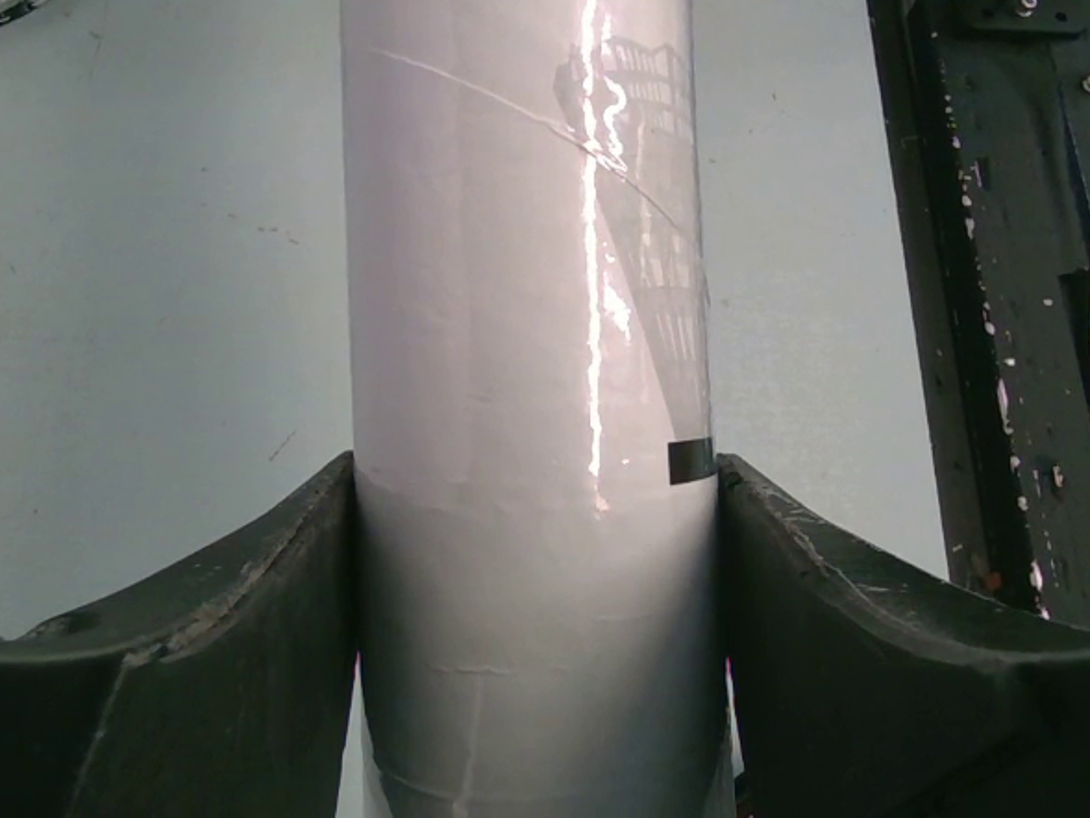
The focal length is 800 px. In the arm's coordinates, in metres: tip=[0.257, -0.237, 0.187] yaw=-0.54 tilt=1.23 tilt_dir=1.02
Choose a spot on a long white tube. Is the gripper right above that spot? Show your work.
Long white tube: at (519, 152)
Spot straight below the gripper: (545, 471)
Error right in the picture ~ -0.005 m
Error up in the picture ~ 0.032 m
Picture right, in the arm's axes = (cos(yaw), sin(yaw)) = (cos(-0.54), sin(-0.54)) = (0.858, -0.514)
Picture up, in the arm's axes = (-sin(yaw), cos(yaw)) = (0.514, 0.858)
Move = error right * picture right + error up * picture up = -0.005 * (0.858, -0.514) + 0.032 * (0.514, 0.858) = (0.012, 0.030) m
New position = tip + move = (0.257, -0.237) + (0.012, 0.030) = (0.269, -0.207) m
Distance to move = sqrt(0.012**2 + 0.030**2) = 0.032 m
Lined up (within 0.02 m)? 0.032 >= 0.02, so no
